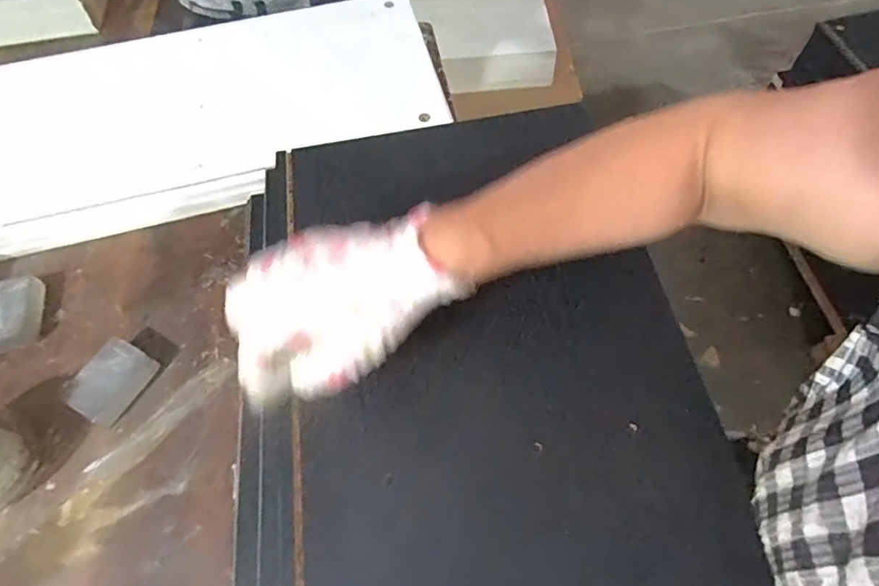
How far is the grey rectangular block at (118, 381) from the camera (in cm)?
52.5
